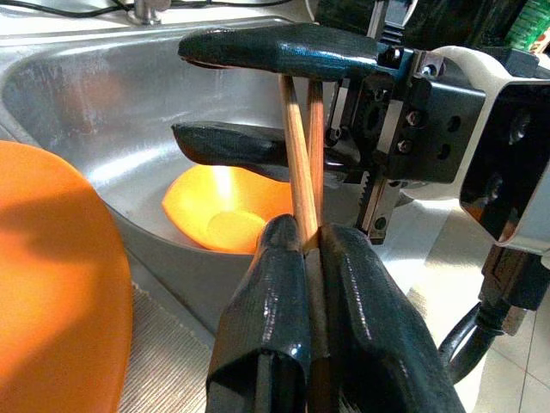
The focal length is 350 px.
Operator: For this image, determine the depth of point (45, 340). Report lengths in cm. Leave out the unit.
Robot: 14.2
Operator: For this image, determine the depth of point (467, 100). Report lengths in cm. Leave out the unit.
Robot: 11.6
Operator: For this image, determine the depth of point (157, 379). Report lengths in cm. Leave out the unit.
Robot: 14.2
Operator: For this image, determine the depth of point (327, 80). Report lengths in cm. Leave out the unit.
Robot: 11.8
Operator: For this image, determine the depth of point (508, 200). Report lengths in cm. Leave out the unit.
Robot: 10.4
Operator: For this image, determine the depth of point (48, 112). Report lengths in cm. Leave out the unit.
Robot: 36.4
